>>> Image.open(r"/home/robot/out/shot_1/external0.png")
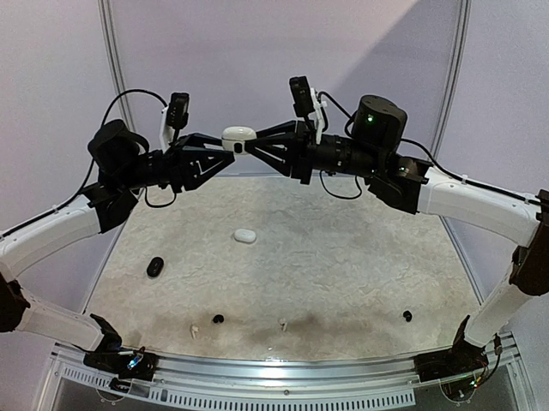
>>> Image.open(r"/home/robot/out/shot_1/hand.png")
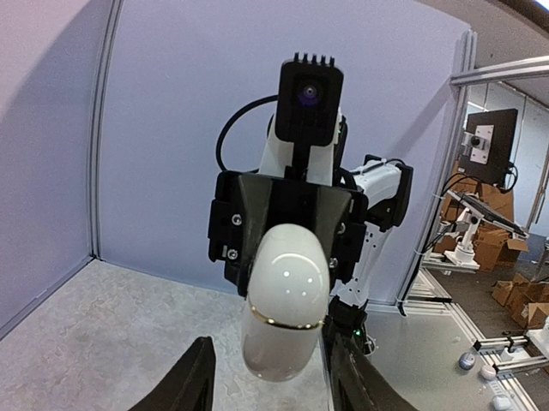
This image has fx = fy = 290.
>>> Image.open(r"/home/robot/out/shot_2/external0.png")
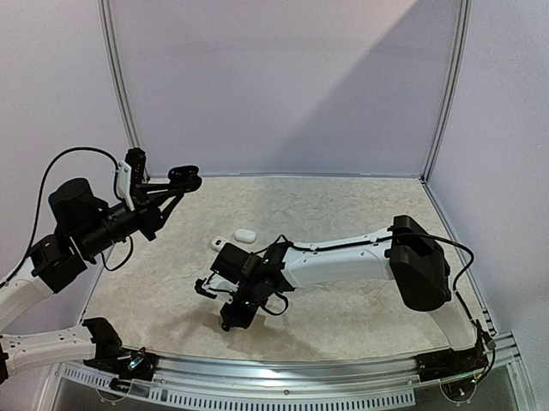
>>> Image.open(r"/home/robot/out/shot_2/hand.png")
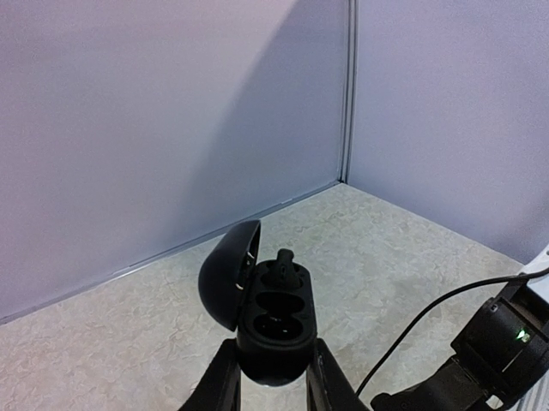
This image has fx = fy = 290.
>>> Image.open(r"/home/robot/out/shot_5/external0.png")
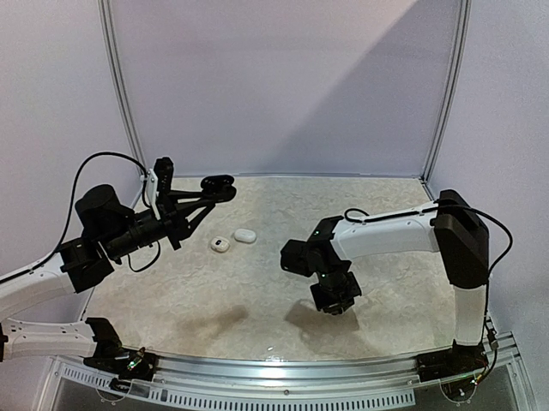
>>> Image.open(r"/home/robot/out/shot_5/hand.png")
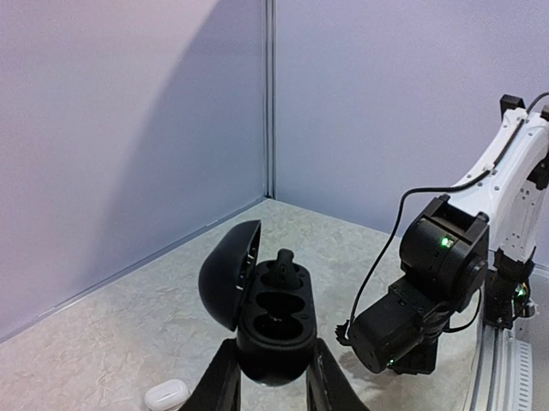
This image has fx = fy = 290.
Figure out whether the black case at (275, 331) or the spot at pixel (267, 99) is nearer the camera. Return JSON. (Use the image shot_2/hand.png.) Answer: {"answer": "black case at (275, 331)"}
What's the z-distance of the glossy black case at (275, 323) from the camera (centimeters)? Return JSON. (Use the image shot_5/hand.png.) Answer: {"answer_cm": 8.1}
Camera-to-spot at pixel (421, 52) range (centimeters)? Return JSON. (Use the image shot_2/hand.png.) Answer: {"answer_cm": 68.7}
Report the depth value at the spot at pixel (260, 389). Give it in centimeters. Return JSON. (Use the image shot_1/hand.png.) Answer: {"answer_cm": 49.5}
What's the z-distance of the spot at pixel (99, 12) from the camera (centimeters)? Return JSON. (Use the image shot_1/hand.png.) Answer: {"answer_cm": 60.0}
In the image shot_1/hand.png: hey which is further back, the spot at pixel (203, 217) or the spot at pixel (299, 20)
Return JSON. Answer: {"answer": "spot at pixel (203, 217)"}
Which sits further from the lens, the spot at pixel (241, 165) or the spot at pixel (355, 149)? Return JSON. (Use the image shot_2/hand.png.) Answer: {"answer": "spot at pixel (355, 149)"}
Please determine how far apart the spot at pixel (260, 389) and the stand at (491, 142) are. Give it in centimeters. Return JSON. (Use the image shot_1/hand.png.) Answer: {"answer_cm": 84.3}
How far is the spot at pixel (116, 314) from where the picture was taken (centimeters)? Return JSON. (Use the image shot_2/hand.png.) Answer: {"answer_cm": 48.8}
